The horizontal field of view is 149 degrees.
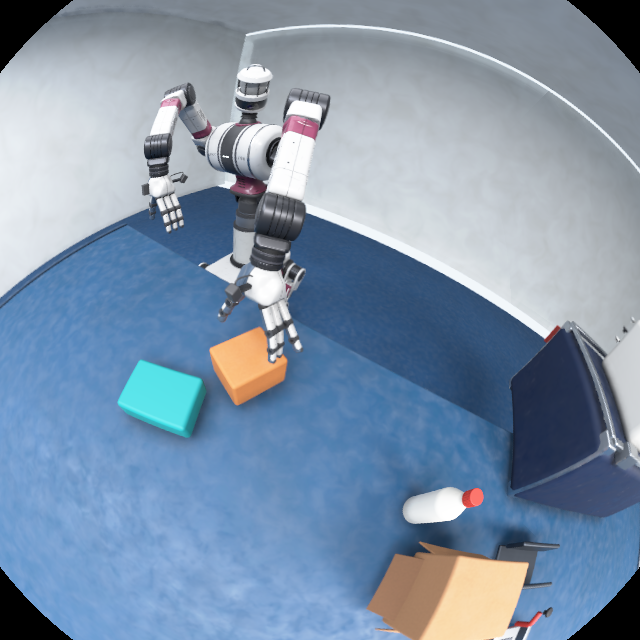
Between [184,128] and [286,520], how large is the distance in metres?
4.374

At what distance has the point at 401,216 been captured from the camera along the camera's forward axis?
3126 mm

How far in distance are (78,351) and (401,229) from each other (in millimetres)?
3645

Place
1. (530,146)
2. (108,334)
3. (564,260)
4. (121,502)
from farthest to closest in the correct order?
(564,260) → (530,146) → (108,334) → (121,502)

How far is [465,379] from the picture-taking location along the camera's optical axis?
5.541ft

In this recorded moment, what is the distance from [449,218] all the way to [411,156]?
98.4 cm

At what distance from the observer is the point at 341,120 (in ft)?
8.609

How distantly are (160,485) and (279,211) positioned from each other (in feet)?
1.826

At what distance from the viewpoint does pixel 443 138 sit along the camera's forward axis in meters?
2.200

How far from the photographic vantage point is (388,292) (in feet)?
7.529

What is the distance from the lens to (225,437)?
1.475 ft

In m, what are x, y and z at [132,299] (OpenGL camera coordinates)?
(-0.628, 0.069, -0.646)

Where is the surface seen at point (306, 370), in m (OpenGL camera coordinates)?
(-0.035, -0.130, -0.618)

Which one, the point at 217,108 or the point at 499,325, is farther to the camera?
the point at 217,108

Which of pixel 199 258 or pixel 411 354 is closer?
pixel 411 354

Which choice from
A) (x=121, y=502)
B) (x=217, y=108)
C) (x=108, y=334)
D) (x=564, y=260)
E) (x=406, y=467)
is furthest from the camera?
(x=217, y=108)

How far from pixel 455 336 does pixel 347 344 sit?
3.704ft

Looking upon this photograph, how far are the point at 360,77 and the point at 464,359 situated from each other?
3699 millimetres

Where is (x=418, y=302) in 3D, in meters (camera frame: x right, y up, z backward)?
(0.983, 0.175, -2.294)

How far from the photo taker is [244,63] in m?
2.384

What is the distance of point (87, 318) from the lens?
542mm

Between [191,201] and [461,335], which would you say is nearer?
[461,335]

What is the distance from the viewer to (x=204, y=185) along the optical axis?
353.8 centimetres
